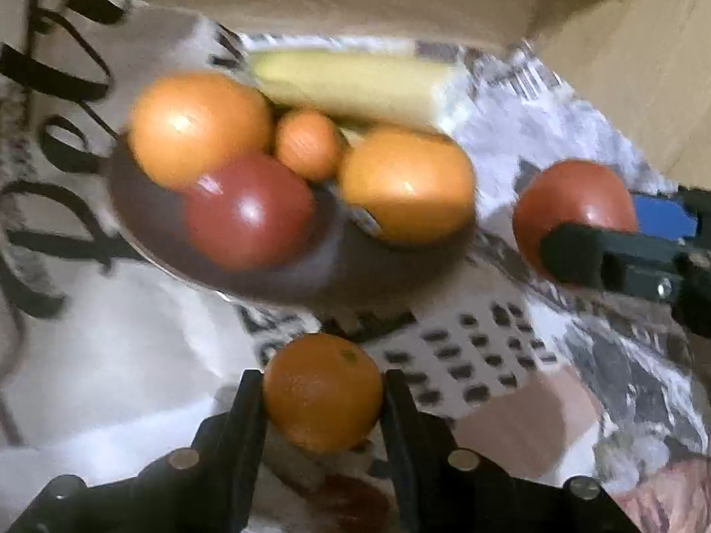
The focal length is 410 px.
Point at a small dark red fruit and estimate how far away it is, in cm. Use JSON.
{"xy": [249, 213], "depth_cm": 14.1}
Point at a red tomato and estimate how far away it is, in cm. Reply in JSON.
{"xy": [582, 192], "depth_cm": 10.6}
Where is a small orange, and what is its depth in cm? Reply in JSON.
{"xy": [323, 390], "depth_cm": 10.0}
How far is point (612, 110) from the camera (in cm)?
31.3
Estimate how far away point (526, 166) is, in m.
0.29
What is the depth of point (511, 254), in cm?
21.9
